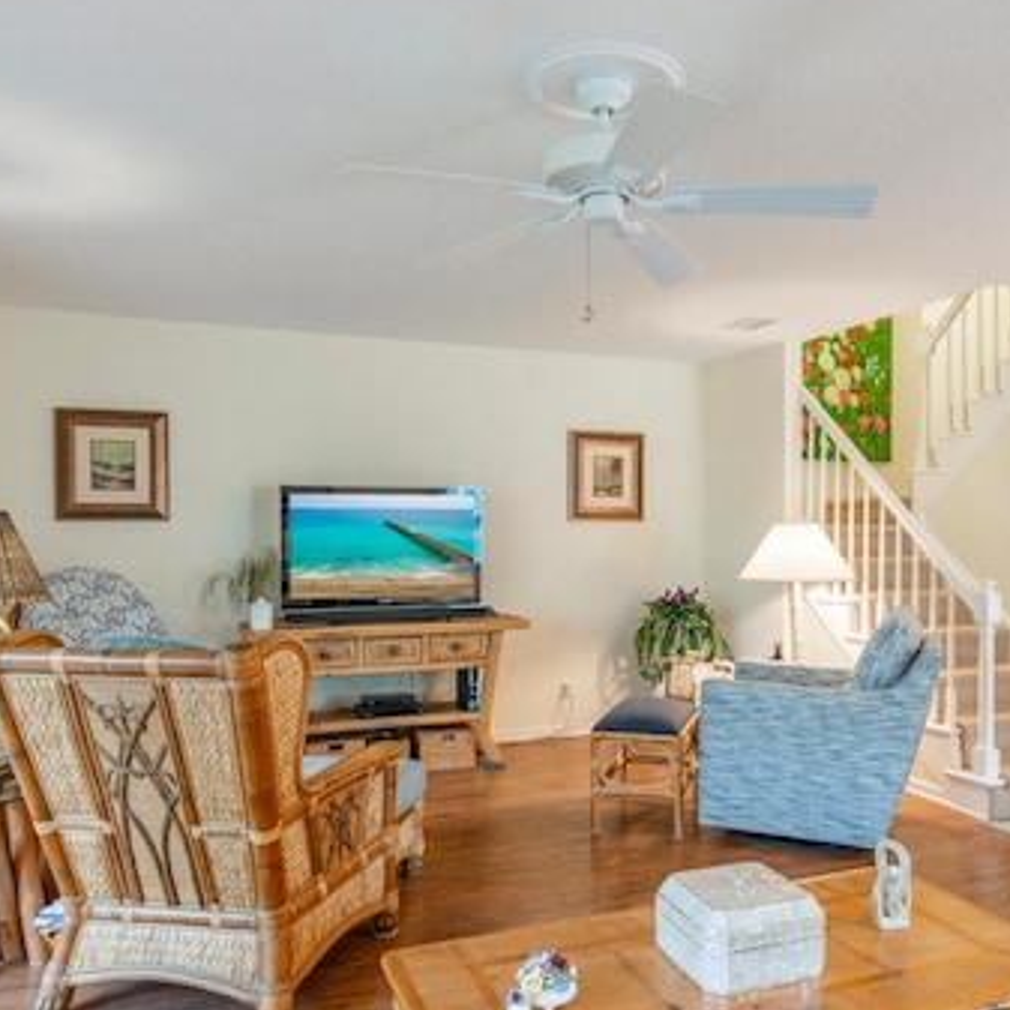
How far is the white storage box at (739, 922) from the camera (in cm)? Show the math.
Edge pixels: (653, 929), (825, 929)
True span ≈ 31.5 cm
Span in pixels = 825 - 653 = 172 px
Focal length ≈ 970 px
Distance = focal length * true span / span in pixels = 970 * 31.5 / 172 = 177.6 cm
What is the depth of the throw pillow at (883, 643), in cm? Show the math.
Edge pixels: (912, 608), (858, 689)
True span ≈ 37.7 cm
Span in pixels = sqrt((912 - 858)^2 + (689 - 608)^2) = 97 px
Distance = focal length * true span / span in pixels = 970 * 37.7 / 97 = 377.0 cm
